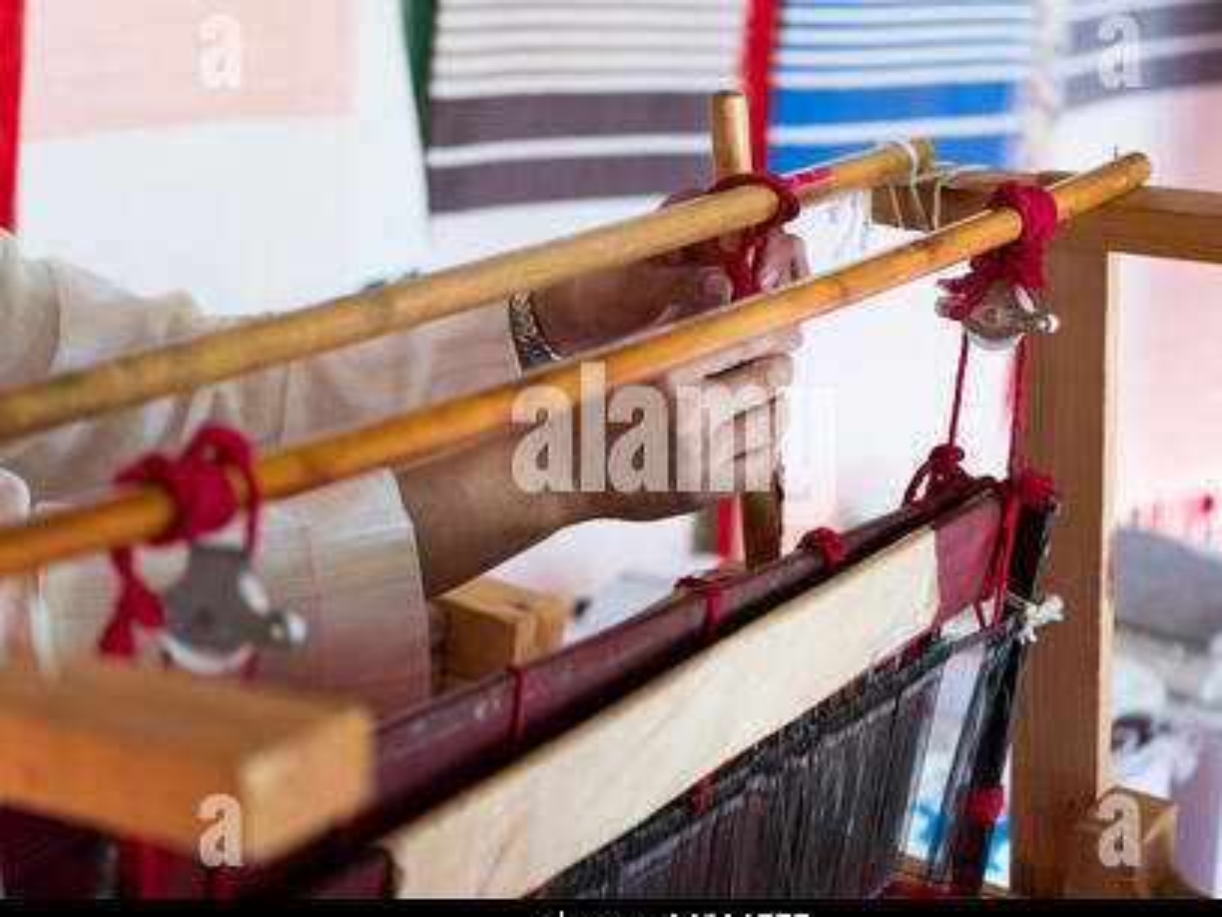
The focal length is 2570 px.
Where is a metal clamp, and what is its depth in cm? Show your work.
Position in the image: (223, 612)
Edge pixels: (175, 585), (295, 645)
Apparent size = √((295 − 175)² + (645 − 585)²) = 134 px
Actual size ≈ 5.4 cm
Distance = focal length × actual size ÷ apparent size = 2570 × 5.4 ÷ 134 = 103.6 cm
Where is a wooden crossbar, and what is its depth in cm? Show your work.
Position in the image: (687, 717)
Edge pixels: (399, 891), (998, 519)
Apparent size = √((998 − 399)² + (891 − 519)²) = 705 px
Actual size ≈ 33.1 cm
Distance = focal length × actual size ÷ apparent size = 2570 × 33.1 ÷ 705 = 120.7 cm
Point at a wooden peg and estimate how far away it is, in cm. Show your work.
Position in the image: (741, 163)
Edge pixels: (729, 91), (759, 564)
Apparent size = √((759 − 729)² + (564 − 91)²) = 474 px
Actual size ≈ 27.7 cm
Distance = focal length × actual size ÷ apparent size = 2570 × 27.7 ÷ 474 = 150.2 cm
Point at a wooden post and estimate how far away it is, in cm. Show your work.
Position in the image: (1070, 570)
Edge pixels: (1052, 894), (1088, 253)
Apparent size = √((1088 − 1052)² + (894 − 253)²) = 642 px
Actual size ≈ 41.0 cm
Distance = focal length × actual size ÷ apparent size = 2570 × 41.0 ÷ 642 = 164.1 cm
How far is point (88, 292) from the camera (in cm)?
173.5
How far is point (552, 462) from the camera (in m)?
1.468
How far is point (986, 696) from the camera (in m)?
1.515
